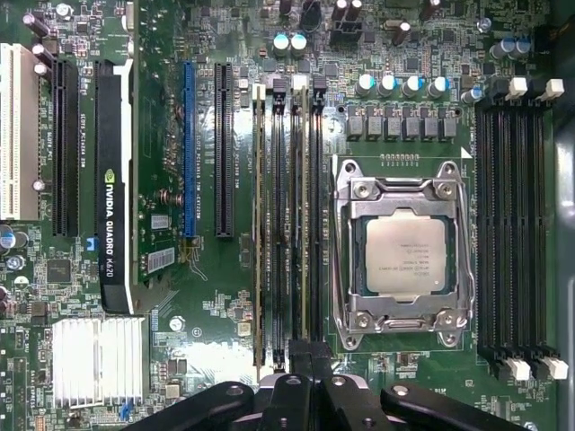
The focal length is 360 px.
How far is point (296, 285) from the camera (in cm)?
19.0
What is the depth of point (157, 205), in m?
0.138
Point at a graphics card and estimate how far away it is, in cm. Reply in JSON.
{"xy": [114, 180], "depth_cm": 11.9}
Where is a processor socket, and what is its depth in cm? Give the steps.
Location: (404, 255)
Edges: (406, 209), (406, 300)
Size in pixels = 300 - 209 = 91 px
Real size ≈ 4.8 cm
Depth = focal length × real size / size in pixels = 360 × 4.8 / 91 = 19.0 cm
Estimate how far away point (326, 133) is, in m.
0.194
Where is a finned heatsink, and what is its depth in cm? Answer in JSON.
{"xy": [94, 355], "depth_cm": 17.6}
